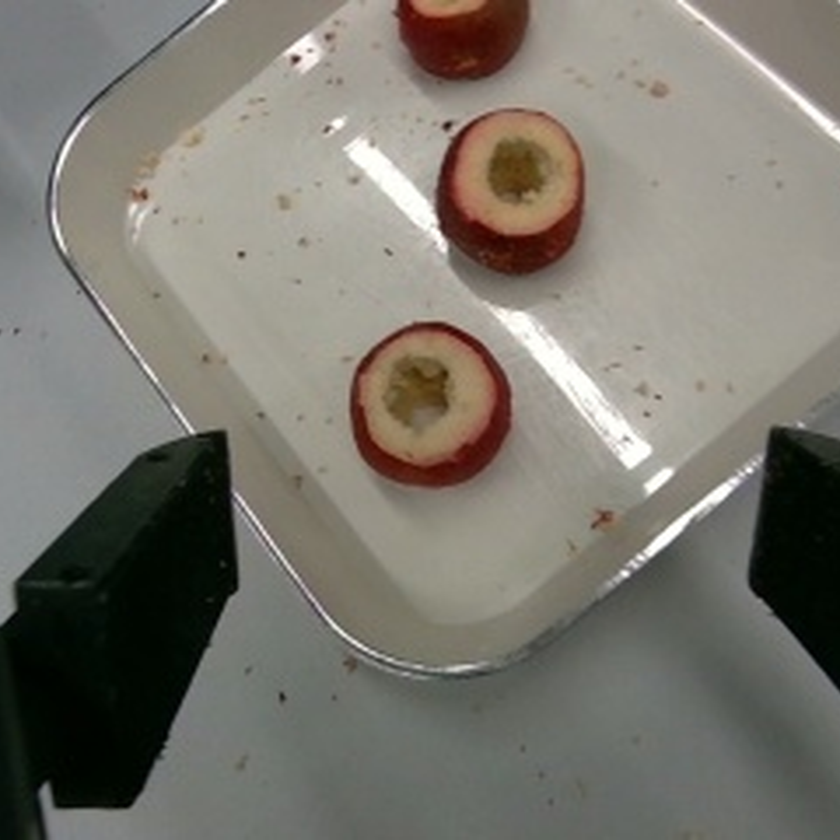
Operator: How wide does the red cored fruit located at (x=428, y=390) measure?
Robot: 2.8cm.
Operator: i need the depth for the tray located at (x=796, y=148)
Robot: 15.5cm.
